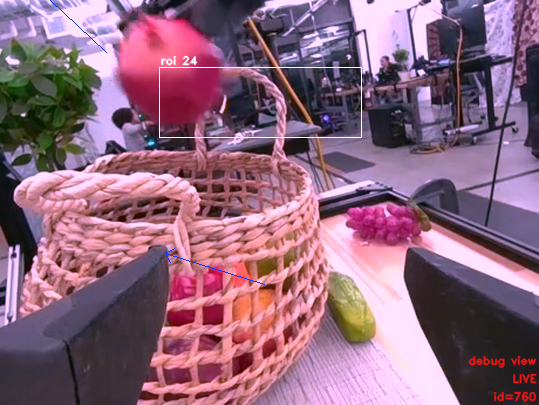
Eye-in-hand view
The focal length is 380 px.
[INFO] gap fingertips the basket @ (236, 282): 0.165 meters
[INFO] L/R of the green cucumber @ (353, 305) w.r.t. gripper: right
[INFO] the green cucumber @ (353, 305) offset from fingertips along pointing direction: 0.241 meters
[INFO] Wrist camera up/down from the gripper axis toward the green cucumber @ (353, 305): down
